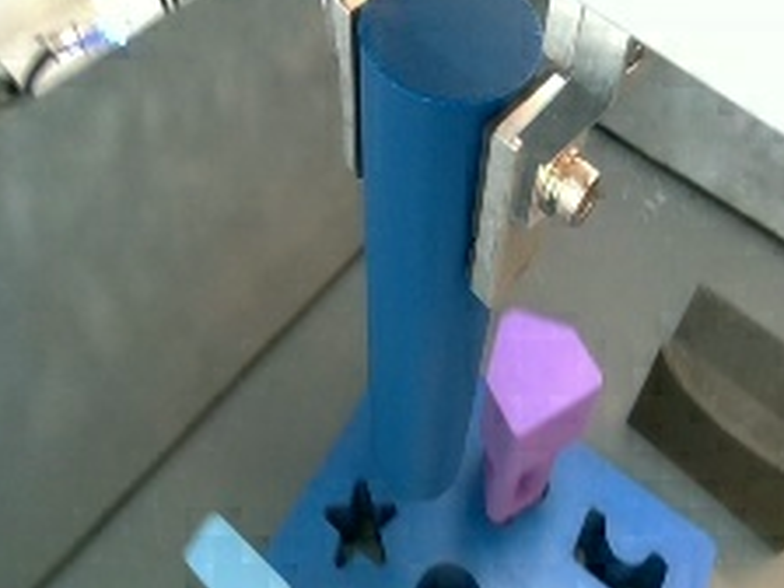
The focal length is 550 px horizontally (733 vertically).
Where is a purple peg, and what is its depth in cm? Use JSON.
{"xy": [533, 414], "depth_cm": 26.1}
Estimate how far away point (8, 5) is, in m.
0.692
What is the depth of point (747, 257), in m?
0.508
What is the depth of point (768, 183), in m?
0.511
